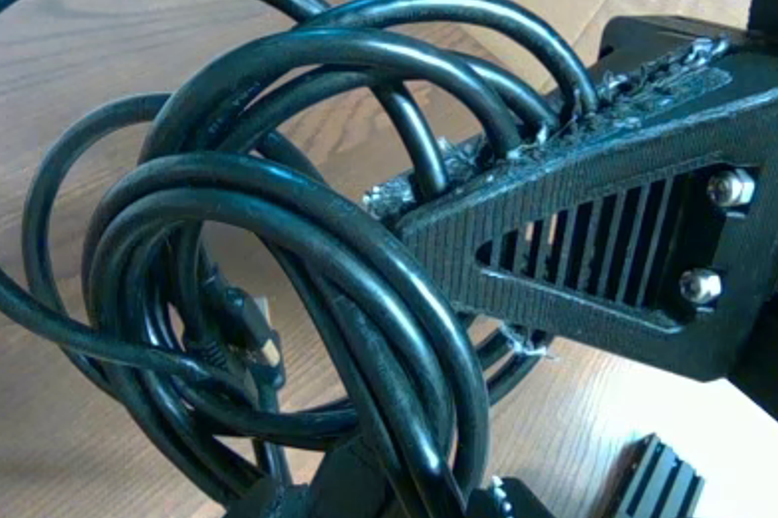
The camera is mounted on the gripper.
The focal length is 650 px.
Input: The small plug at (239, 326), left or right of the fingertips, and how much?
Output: left by 0.031m
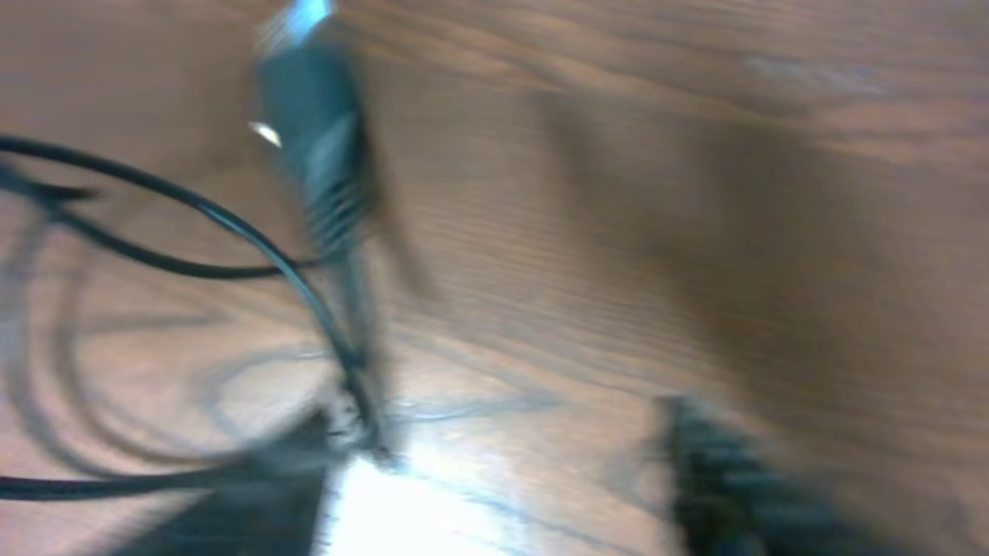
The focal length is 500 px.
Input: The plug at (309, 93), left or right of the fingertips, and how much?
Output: left by 0.114m
